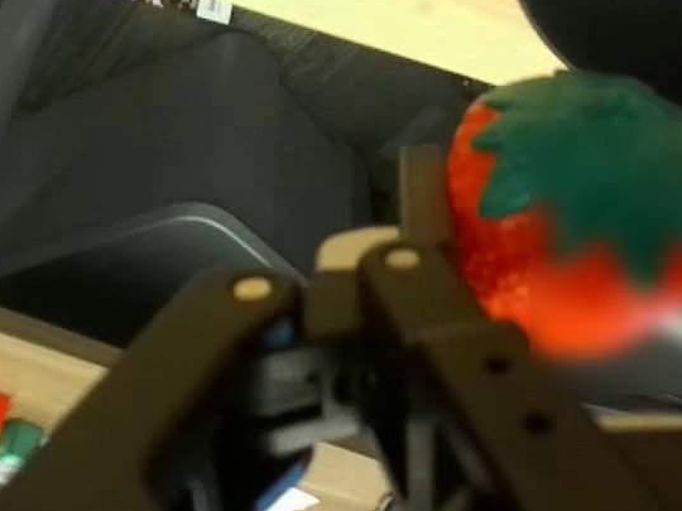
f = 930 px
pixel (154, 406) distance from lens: 10.0 cm
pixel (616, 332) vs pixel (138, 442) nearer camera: pixel (138, 442)
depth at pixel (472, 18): 35.9 cm
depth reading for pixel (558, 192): 12.9 cm
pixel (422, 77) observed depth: 132.0 cm
